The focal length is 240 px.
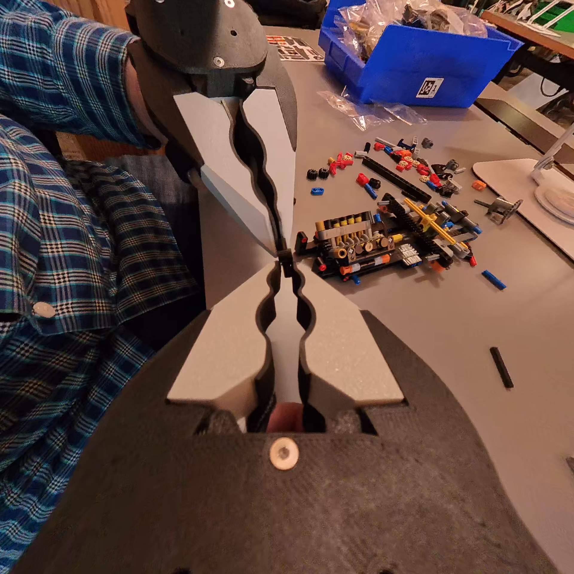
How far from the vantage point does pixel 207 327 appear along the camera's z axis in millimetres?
86

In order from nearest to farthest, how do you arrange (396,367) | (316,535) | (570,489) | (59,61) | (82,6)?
(316,535), (396,367), (570,489), (59,61), (82,6)

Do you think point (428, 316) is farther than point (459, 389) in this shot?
Yes

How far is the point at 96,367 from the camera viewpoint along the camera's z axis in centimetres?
21.2

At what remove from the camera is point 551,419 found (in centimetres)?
17.6

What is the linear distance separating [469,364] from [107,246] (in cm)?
34.0

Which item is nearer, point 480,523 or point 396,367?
point 480,523

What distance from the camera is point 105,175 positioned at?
30.6 cm

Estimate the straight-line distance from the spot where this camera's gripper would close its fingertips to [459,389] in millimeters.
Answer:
159

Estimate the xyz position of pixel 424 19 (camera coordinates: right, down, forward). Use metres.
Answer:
(0.212, -0.414, 0.373)

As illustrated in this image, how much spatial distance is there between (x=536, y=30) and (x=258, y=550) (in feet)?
7.956

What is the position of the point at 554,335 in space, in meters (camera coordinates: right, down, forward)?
(0.242, 0.044, 0.218)

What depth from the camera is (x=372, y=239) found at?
0.684ft

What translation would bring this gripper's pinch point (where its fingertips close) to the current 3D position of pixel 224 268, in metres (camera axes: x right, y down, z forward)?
(-0.055, -0.001, 0.055)

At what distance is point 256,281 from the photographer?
11.2 centimetres

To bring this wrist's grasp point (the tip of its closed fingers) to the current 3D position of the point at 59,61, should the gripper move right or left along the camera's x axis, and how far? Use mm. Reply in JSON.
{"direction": "left", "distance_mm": 174}

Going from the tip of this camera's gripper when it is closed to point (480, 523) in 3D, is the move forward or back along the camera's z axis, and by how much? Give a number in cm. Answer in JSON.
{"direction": "back", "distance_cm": 11.2}

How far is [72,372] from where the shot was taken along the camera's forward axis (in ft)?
0.603

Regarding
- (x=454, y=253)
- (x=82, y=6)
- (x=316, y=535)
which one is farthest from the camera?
(x=82, y=6)

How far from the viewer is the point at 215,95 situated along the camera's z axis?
0.499 feet

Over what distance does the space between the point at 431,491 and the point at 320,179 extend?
30.6 centimetres

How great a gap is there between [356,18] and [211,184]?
56.3cm

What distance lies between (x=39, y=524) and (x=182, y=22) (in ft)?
1.181

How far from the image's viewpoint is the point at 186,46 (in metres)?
0.132

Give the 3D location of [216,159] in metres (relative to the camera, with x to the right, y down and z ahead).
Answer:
(-0.039, -0.071, 0.134)

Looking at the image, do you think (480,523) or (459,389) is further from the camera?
(459,389)

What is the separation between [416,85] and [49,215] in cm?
56.9
